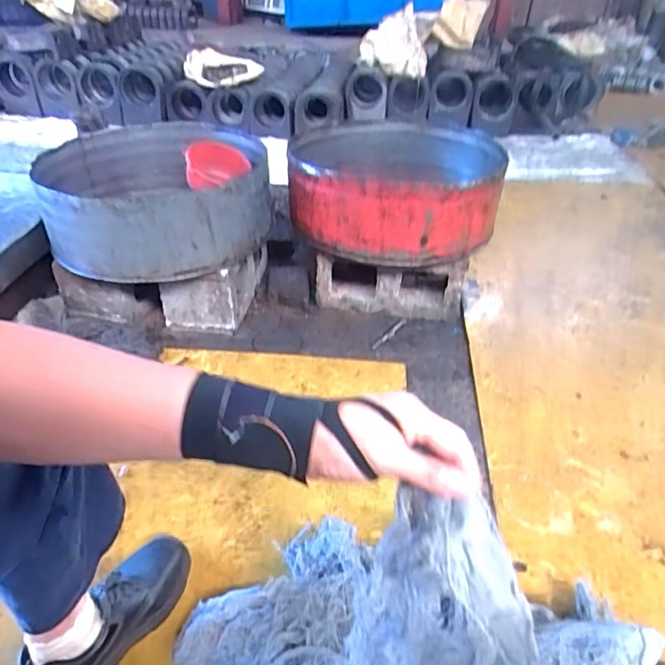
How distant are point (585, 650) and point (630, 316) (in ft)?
3.46

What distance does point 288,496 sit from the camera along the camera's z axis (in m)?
0.94

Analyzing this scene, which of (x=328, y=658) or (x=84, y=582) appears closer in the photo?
(x=328, y=658)

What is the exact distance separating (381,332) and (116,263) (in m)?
0.65

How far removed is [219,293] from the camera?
1.26 m

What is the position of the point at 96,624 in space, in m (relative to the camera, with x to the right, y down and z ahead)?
(-0.295, 0.367, 0.664)

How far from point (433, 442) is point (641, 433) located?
92.7 centimetres

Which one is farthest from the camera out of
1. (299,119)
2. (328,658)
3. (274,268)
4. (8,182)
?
(299,119)

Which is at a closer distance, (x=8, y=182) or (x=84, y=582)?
(x=84, y=582)

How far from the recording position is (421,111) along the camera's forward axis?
99.54 inches

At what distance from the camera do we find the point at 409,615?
1.161 feet

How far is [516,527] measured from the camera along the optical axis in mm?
883

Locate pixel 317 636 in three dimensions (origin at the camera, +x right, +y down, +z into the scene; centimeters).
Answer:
(-1.7, 33.7, 58.6)

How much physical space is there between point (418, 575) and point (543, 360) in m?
0.99

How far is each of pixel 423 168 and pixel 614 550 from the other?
1.12 m

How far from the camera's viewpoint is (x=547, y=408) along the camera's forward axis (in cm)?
110.6

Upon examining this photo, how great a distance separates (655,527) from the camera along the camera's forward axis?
894 millimetres

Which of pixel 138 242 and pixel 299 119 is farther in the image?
pixel 299 119

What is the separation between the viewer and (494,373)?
3.876 feet

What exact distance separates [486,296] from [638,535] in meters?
0.73

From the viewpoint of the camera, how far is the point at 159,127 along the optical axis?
1.55 m

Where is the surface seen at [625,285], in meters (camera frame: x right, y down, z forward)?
(0.833, -0.132, 1.506)

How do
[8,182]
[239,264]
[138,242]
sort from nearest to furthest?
1. [138,242]
2. [239,264]
3. [8,182]
